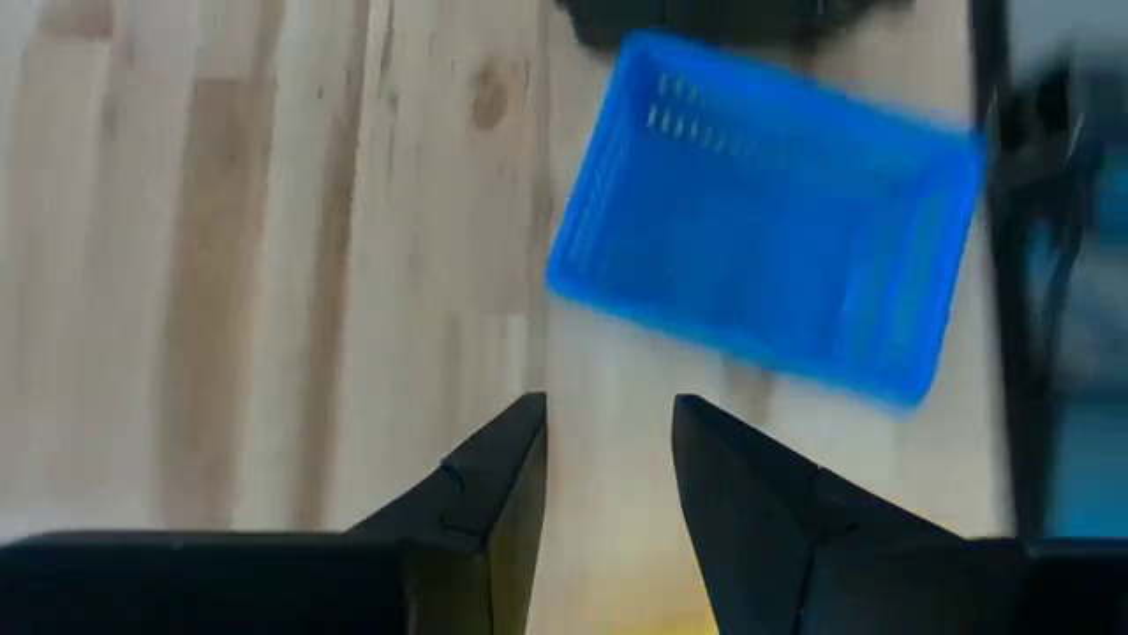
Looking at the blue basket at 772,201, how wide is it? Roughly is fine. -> roughly 16 centimeters
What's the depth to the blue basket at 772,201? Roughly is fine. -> roughly 29 centimeters
